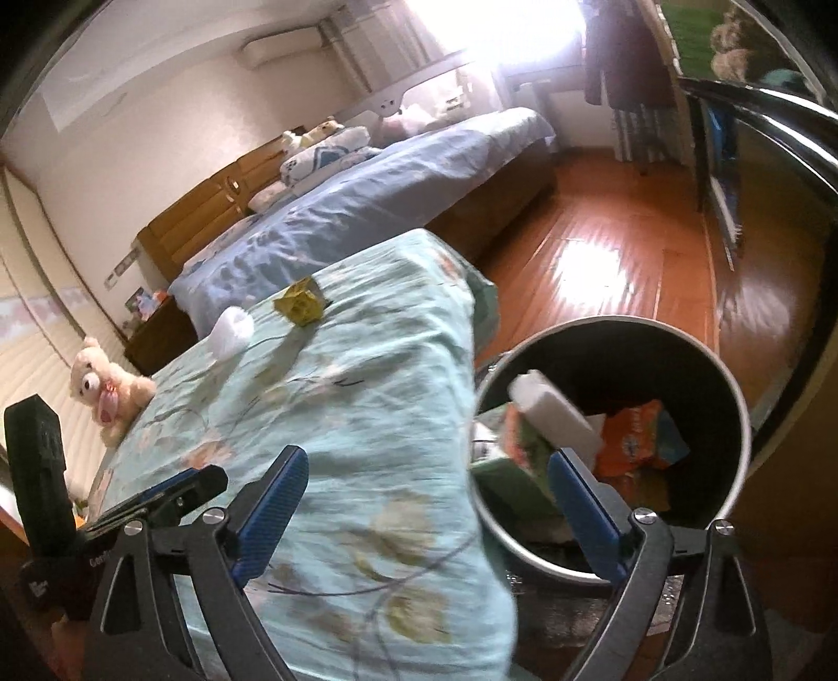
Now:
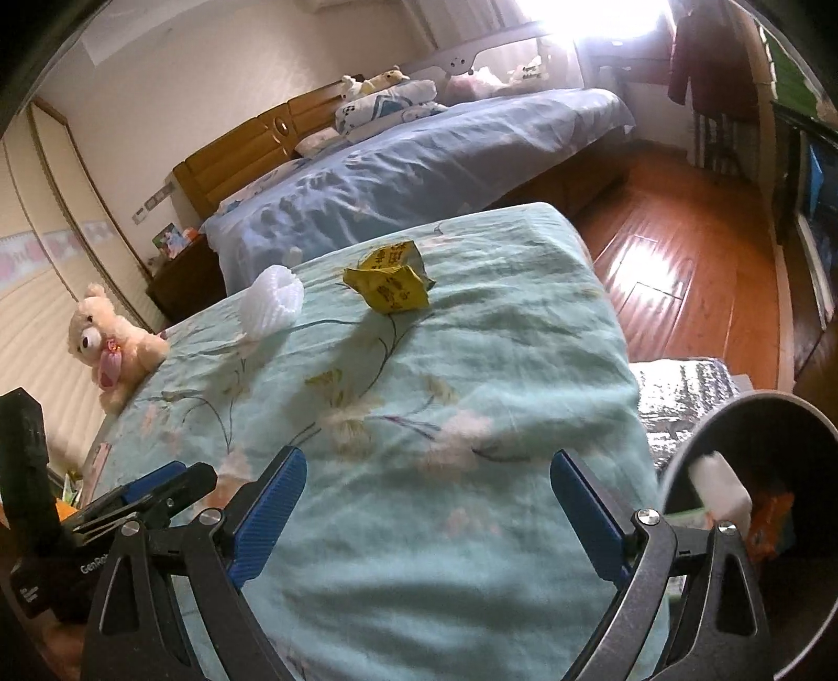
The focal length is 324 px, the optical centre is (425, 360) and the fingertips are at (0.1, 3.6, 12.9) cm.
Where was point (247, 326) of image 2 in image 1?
[215, 352]
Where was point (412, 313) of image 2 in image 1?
[316, 322]
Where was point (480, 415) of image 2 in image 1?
[340, 365]
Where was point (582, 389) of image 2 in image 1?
[399, 339]
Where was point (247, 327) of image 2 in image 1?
[215, 352]
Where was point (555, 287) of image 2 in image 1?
[400, 285]
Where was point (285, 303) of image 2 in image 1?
[240, 332]
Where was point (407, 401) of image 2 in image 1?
[306, 370]
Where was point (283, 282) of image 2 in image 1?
[238, 318]
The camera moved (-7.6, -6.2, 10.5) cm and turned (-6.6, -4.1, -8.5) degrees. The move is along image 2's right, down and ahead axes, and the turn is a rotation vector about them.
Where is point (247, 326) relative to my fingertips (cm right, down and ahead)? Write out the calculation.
Same point in image 1: (215, 352)
Lens distortion: too large to triangulate
Estimated depth ≈ 27.9 cm
Right of the camera ≈ -17.2 cm
Down from the camera ≈ -3.2 cm
Offset = (right, down, depth) − fingertips = (-17.2, -3.2, 27.9) − (0.1, 3.6, 12.9) = (-17.3, -6.8, 15.0) cm
Would closing now pinch that exact spot? no
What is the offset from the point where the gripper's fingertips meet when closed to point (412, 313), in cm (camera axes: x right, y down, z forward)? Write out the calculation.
Same point in image 1: (316, 322)
Lens distortion: too large to triangulate
Estimated depth ≈ 23.7 cm
Right of the camera = (x − centre x) × depth / focal length = (412 − 425) × 23.7 / 324 = -1.0 cm
Down from the camera = (y − centre y) × depth / focal length = (313 − 360) × 23.7 / 324 = -3.4 cm
Offset = (right, down, depth) − fingertips = (-1.0, -3.4, 23.7) − (0.1, 3.6, 12.9) = (-1.1, -7.0, 10.8) cm
Would closing now pinch that exact spot? no
